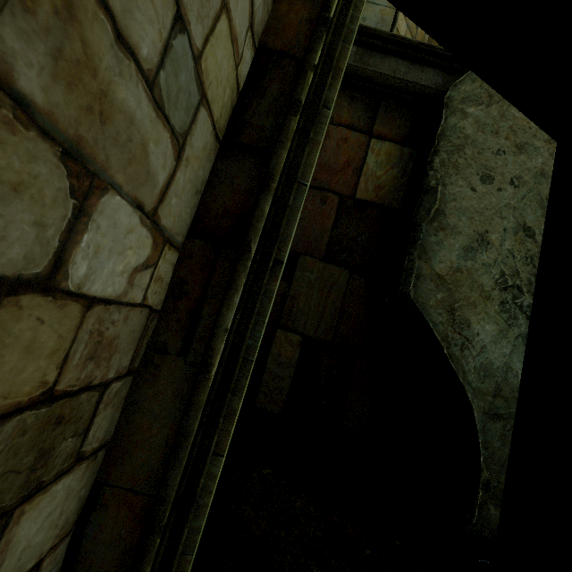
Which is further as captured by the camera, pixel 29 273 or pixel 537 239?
pixel 537 239

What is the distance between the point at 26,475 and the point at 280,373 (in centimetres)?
334

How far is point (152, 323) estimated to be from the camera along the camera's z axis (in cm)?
153

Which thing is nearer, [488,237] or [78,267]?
[78,267]

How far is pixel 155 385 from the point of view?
59.6 inches

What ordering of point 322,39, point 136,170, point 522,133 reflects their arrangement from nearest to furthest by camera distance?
point 136,170, point 322,39, point 522,133

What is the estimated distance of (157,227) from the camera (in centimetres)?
132

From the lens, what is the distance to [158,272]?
1445 millimetres

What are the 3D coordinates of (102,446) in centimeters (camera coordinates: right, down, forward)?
(-90, 79, 141)

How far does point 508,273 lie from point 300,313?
108 inches

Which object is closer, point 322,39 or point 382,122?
point 322,39

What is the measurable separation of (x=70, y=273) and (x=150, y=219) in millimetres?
467

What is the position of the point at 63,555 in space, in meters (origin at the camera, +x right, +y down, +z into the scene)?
(-1.04, 1.27, 1.34)

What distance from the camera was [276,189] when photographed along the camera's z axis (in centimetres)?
174

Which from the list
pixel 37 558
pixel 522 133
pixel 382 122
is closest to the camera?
pixel 37 558

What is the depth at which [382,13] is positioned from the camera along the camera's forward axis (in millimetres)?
5344

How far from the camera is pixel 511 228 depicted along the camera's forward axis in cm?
377

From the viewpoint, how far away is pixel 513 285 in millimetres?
3643

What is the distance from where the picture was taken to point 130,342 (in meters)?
1.38

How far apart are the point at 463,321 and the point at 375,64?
4.64 meters

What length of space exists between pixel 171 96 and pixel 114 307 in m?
0.85

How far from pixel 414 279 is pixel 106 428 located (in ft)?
12.0

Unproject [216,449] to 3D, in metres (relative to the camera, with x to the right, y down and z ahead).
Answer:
(-0.38, 0.90, 1.58)
